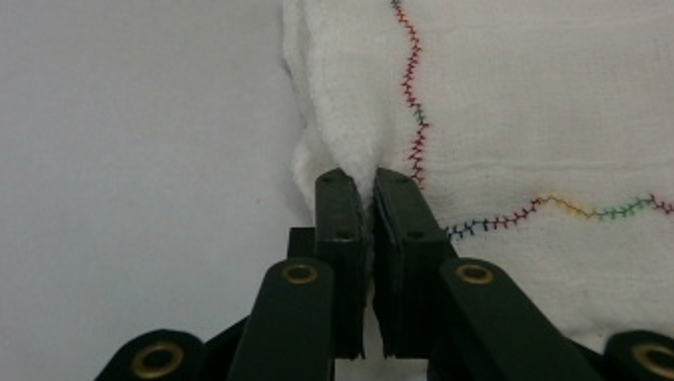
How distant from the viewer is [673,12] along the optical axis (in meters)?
0.12

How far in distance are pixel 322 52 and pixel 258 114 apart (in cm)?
3.5

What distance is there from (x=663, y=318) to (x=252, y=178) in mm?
104

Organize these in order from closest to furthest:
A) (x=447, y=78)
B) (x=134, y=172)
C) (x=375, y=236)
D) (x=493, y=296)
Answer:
(x=493, y=296) < (x=375, y=236) < (x=447, y=78) < (x=134, y=172)

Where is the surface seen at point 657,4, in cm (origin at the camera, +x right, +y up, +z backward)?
(9.1, 5.3, -12.3)

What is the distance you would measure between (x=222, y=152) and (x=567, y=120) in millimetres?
96

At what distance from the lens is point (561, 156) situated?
0.10 m

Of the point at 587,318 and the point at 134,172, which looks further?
the point at 134,172

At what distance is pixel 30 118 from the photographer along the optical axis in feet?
0.46

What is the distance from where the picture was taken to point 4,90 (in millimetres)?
145

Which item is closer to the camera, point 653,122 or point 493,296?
point 493,296

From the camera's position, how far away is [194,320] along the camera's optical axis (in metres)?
0.11

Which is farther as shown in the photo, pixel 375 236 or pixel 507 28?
pixel 507 28

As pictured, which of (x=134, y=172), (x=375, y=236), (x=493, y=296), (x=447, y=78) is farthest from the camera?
(x=134, y=172)

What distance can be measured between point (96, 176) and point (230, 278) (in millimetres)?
55

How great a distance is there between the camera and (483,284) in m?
0.07

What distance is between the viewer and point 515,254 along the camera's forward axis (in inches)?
3.69

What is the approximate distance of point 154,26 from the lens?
0.16 metres

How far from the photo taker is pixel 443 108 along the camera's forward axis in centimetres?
10.5

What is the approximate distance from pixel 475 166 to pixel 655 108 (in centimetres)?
4.8

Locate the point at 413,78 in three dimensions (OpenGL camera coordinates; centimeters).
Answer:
(2.0, 2.9, -11.1)

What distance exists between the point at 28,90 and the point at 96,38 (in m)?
0.03

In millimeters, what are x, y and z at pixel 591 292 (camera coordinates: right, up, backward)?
(52, -21, -90)
